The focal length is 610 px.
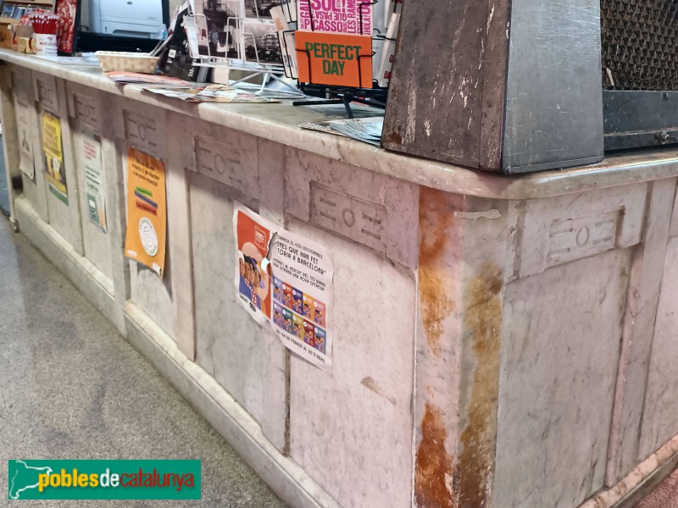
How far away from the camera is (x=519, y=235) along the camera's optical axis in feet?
2.81

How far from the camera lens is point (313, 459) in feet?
4.19

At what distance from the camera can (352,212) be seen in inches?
39.5

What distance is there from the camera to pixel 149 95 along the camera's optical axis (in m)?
1.41

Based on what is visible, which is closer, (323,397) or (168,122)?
(323,397)

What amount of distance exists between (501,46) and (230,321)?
1017mm

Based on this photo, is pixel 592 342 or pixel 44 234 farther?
pixel 44 234

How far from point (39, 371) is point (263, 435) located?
0.95 metres

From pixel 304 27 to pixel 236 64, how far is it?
49 cm

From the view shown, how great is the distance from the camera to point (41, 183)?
2.82m

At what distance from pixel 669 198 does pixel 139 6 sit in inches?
101

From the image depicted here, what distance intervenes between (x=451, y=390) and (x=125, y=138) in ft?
4.57

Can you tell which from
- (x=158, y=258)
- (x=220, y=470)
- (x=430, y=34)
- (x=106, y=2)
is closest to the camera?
(x=430, y=34)

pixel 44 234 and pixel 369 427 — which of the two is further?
pixel 44 234

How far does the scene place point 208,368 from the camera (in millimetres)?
1676

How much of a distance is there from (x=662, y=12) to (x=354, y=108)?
1.95 ft

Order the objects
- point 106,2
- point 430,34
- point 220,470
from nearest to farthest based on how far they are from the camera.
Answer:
point 430,34
point 220,470
point 106,2

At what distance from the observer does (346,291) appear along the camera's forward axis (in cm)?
106

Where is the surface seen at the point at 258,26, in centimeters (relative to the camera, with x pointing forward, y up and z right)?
(141, 53, -19)

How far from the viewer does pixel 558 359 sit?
1.02 m

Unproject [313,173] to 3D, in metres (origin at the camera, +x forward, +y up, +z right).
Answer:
(1.06, 0.14, -0.04)

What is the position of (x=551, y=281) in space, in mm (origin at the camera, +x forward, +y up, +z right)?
(959, -44, 336)

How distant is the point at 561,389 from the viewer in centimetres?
105
